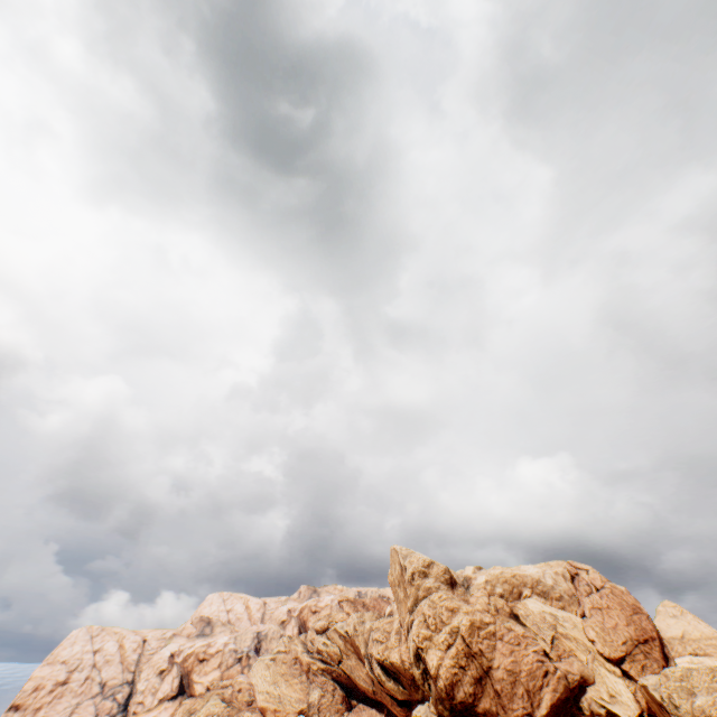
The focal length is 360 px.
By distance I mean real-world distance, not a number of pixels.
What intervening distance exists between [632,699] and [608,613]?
11.2 m

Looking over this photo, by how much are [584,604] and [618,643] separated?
300 inches

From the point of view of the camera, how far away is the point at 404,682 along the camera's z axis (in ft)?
232

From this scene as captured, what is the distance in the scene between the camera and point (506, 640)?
55469 mm

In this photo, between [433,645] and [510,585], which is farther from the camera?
[510,585]

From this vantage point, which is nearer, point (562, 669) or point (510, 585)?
point (562, 669)

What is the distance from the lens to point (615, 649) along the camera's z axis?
56531mm

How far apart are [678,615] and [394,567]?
188 ft

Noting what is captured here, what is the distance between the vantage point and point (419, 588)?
218ft

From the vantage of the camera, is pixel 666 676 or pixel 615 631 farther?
pixel 615 631

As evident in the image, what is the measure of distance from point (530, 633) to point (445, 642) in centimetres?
1363

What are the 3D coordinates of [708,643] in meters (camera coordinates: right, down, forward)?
(62.41, 50.83, 63.91)

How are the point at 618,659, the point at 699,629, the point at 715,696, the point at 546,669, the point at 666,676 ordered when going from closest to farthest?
the point at 715,696 → the point at 666,676 → the point at 546,669 → the point at 618,659 → the point at 699,629

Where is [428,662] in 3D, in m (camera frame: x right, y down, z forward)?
(10.81, 46.96, 55.34)

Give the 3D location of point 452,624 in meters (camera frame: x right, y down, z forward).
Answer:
(15.22, 43.30, 58.34)

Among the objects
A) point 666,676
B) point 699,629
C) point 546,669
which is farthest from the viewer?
point 699,629

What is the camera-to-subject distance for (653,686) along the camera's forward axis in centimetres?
4894

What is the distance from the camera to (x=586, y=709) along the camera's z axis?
5144 centimetres

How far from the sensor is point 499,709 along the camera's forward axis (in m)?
50.6

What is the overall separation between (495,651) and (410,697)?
1202 inches

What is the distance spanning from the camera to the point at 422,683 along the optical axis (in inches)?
2248

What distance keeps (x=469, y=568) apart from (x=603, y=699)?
26.9 m

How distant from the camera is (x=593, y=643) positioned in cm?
5844
